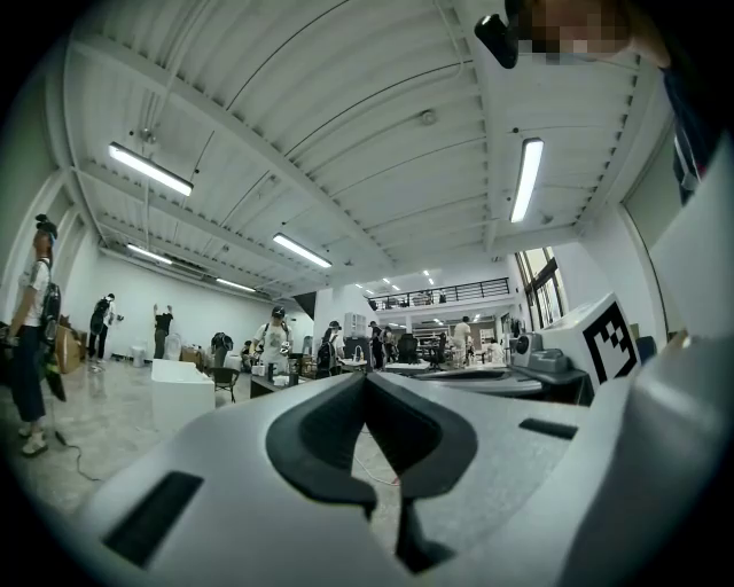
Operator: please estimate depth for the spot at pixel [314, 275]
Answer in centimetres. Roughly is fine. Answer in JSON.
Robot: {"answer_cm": 415}
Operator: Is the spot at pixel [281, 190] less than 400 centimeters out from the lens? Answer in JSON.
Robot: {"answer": true}
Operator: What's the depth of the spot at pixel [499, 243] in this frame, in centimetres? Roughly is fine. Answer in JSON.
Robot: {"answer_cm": 265}
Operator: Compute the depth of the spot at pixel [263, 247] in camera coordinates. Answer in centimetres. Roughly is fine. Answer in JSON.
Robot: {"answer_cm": 307}
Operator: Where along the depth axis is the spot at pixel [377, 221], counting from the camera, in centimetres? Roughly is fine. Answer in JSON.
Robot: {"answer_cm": 249}
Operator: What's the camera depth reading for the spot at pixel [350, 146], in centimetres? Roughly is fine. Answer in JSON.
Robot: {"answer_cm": 137}
